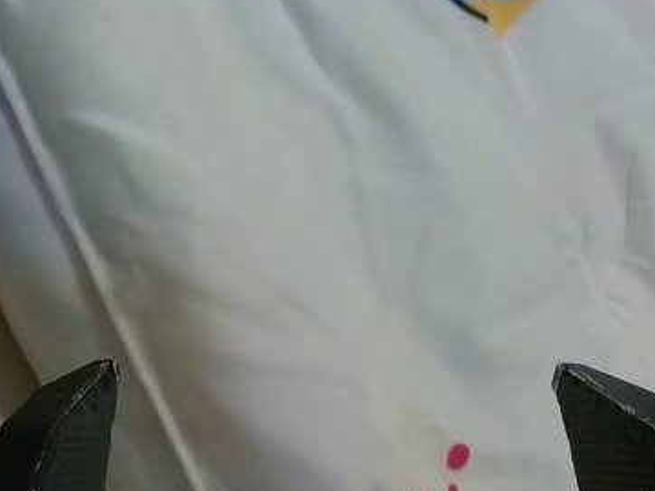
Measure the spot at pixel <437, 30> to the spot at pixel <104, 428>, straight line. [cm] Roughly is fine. ~16 cm
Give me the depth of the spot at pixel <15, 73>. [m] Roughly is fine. ~0.12 m
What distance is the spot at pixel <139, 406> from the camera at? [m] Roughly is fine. ~0.13 m
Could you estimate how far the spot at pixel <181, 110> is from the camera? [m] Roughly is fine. ~0.13 m
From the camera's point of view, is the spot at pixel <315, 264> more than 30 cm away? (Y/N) N
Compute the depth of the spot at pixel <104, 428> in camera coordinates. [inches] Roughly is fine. ~4 in
